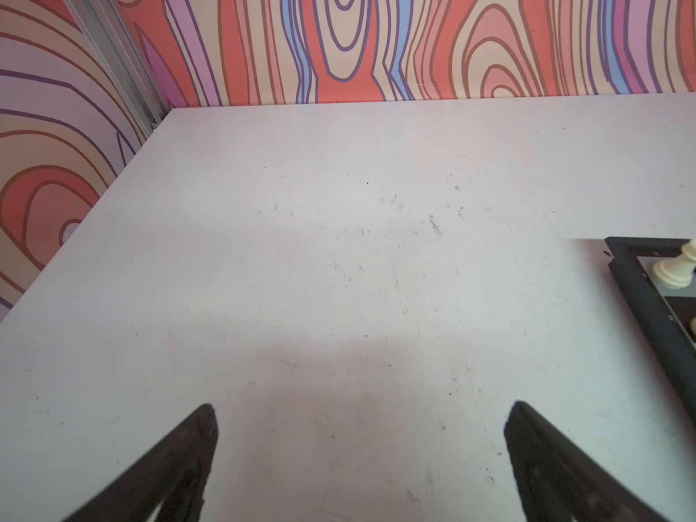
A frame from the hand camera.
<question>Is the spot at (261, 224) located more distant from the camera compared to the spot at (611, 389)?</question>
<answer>Yes.</answer>
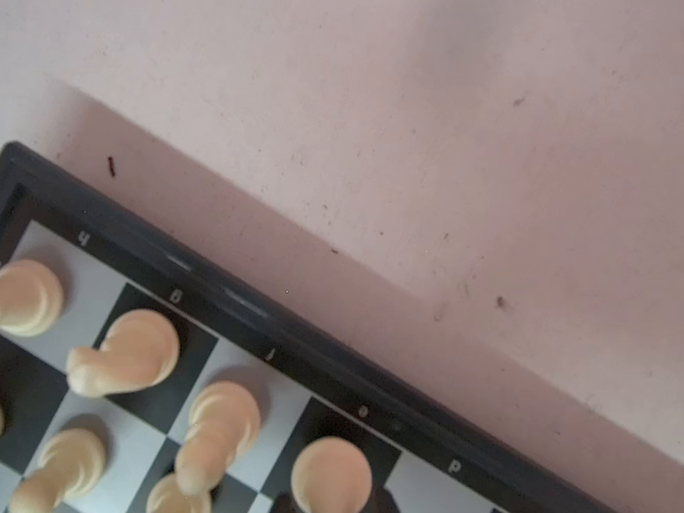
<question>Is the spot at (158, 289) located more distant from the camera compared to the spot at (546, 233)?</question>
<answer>No.</answer>
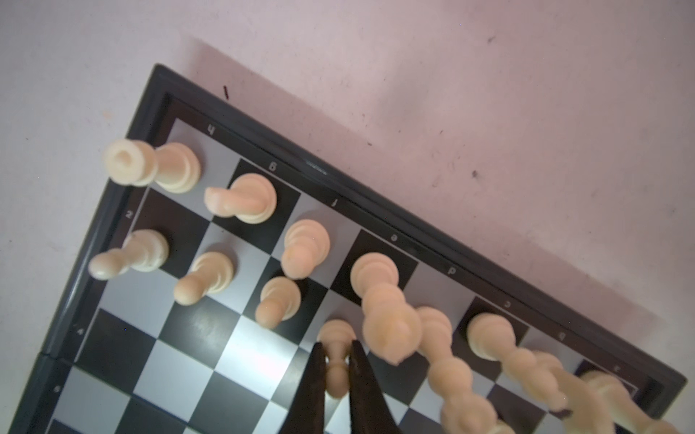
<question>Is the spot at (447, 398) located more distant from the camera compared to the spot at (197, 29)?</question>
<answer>No.</answer>
